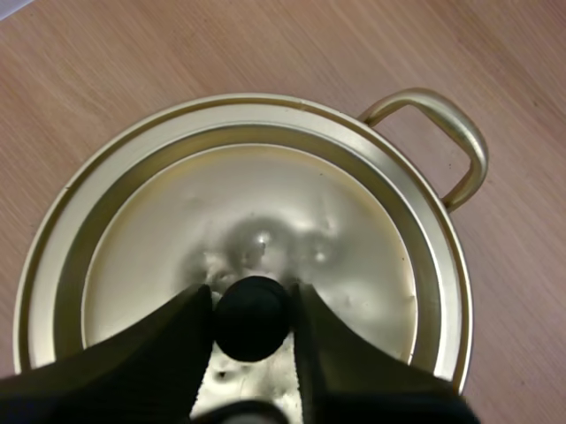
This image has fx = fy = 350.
Q1. What distance is the black knob @ [252, 321] from the camera at? Round it.
A1. 0.11 m

Q2. Give me the range from the camera to point [206, 137]. Round it.
A2. 0.14 m

Q3. I'd like to know which is nearer the camera: point [491, 102] or the lid @ [292, 203].
A3. the lid @ [292, 203]

Q4. Estimate how far from the lens point [513, 20] is. Round it.
A4. 0.24 m

